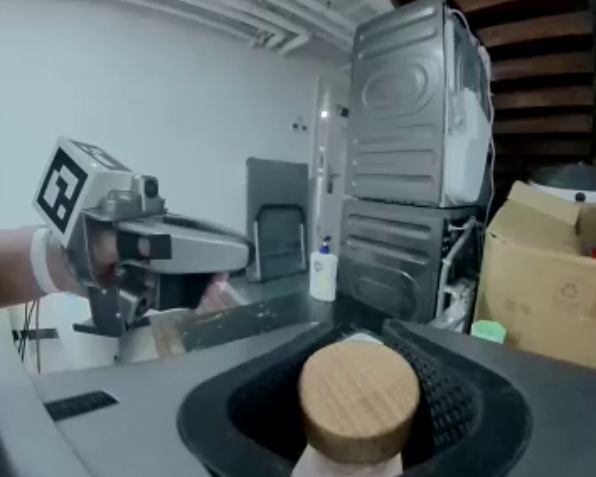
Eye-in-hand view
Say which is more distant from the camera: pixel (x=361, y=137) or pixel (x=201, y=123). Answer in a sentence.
Ranking pixel (x=361, y=137) and pixel (x=201, y=123) by depth, the farther comes out as pixel (x=201, y=123).
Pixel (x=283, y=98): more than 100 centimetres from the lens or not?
Yes
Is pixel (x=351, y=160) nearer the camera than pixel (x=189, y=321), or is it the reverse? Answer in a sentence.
Between pixel (x=351, y=160) and pixel (x=189, y=321), the one closer to the camera is pixel (x=189, y=321).
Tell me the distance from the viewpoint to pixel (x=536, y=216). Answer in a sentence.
The camera sees pixel (x=536, y=216) at a depth of 58.0 centimetres.
